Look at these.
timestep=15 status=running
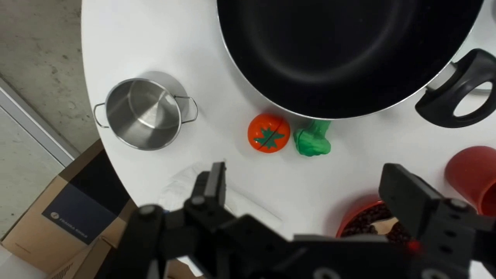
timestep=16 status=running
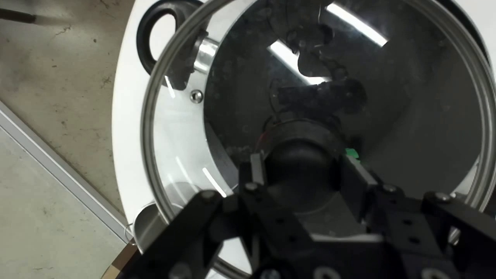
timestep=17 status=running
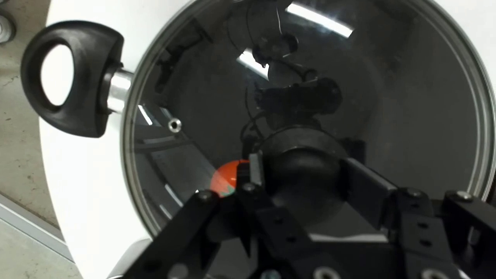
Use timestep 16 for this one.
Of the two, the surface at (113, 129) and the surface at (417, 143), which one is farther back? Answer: surface at (113, 129)
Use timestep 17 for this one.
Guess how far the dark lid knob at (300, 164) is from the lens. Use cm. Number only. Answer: 15.3
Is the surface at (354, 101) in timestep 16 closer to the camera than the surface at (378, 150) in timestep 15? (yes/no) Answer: Yes.
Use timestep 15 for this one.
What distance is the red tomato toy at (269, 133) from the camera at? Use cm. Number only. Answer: 38.0
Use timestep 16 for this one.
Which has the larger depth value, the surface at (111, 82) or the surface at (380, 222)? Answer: surface at (111, 82)
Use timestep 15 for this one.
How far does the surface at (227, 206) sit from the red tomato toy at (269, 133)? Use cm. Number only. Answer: 16.0
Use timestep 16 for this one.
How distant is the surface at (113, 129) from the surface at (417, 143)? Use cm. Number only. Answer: 38.0
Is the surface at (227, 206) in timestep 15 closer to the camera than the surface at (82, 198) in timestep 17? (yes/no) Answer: No.
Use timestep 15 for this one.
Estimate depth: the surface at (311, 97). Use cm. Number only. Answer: 36.5
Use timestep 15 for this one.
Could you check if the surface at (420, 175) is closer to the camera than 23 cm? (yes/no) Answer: No.
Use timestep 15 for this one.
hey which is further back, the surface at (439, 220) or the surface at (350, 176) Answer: surface at (350, 176)
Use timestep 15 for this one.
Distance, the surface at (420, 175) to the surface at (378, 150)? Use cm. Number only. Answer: 8.3
